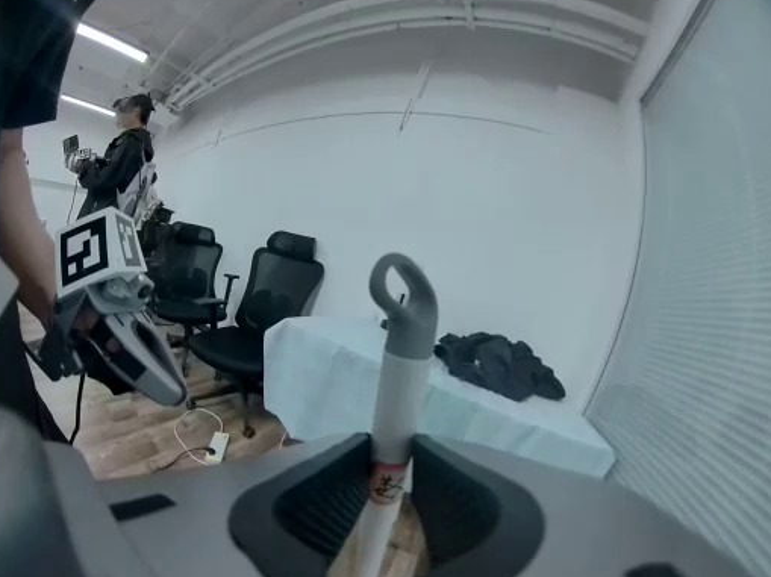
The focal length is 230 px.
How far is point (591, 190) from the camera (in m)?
0.90
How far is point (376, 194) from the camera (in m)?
1.30
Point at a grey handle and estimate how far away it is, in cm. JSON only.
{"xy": [414, 320], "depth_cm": 9.5}
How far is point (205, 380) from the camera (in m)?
1.33
